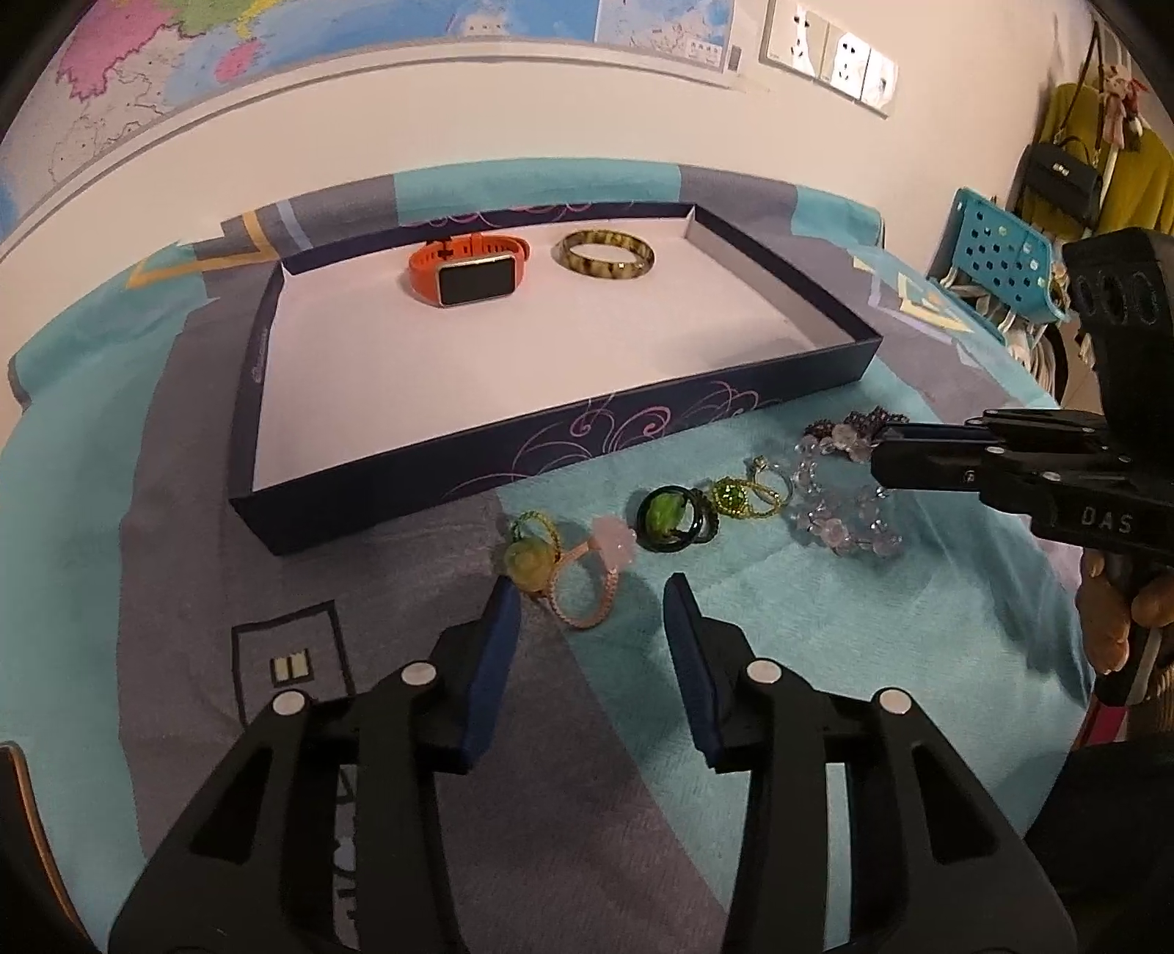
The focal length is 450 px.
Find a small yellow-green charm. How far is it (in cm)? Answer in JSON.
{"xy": [527, 558], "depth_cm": 12.9}
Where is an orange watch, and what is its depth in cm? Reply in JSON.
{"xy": [462, 269], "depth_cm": 20.5}
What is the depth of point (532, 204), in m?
0.317
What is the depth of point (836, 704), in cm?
7.0
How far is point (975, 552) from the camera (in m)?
0.157
